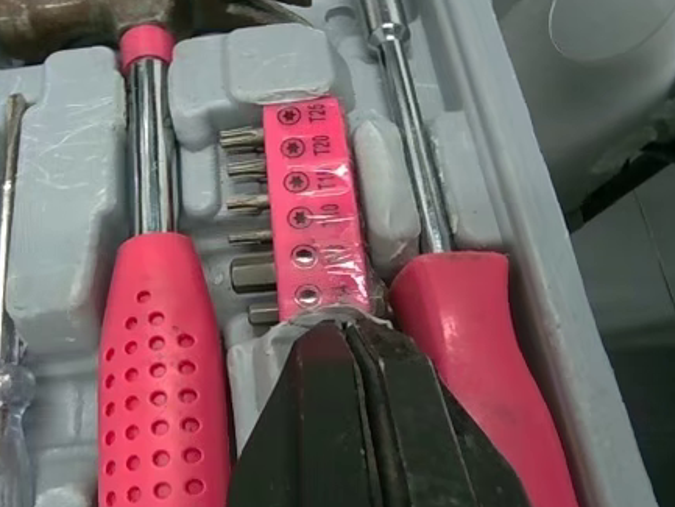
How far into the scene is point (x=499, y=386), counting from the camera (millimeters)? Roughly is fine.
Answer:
about 94 millimetres
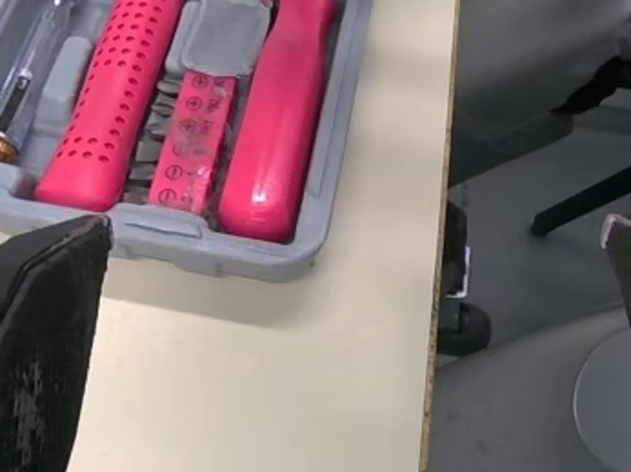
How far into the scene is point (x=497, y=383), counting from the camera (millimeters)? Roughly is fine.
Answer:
about 315 millimetres
